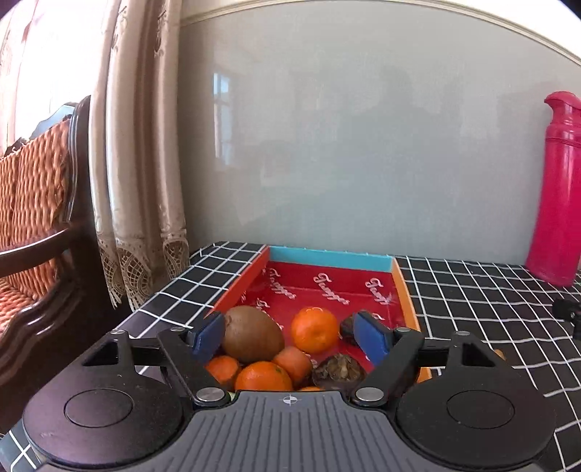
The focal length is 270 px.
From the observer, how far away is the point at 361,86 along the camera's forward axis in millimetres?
425

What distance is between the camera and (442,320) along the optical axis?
0.289 metres

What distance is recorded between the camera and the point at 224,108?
19.62 inches

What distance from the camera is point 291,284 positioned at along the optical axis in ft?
1.194

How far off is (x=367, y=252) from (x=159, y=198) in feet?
1.430

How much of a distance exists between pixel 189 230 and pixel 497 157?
69.6 cm

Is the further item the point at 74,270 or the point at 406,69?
the point at 74,270

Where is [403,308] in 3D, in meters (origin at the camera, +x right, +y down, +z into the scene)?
(0.109, 0.056, 0.245)

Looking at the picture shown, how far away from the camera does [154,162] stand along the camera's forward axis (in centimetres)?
48.6

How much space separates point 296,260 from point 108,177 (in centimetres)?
39.8

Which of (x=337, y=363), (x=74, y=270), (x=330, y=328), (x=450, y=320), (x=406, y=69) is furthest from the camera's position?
(x=74, y=270)

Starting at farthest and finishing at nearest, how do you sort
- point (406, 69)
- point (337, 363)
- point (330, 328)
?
point (406, 69) → point (330, 328) → point (337, 363)

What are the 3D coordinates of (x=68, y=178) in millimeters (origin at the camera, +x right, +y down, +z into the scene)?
(-534, -176, 473)

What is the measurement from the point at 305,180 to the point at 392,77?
269 millimetres

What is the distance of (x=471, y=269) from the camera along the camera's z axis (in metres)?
0.417

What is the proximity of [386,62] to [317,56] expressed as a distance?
0.434 ft

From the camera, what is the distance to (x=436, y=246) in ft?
1.598

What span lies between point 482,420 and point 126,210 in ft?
1.846

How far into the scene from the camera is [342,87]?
435 mm

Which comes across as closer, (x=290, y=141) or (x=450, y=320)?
(x=450, y=320)

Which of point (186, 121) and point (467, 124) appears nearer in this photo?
point (467, 124)

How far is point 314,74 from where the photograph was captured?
1.432 ft

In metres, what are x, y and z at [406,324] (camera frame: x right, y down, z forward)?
(0.102, 0.064, 0.217)
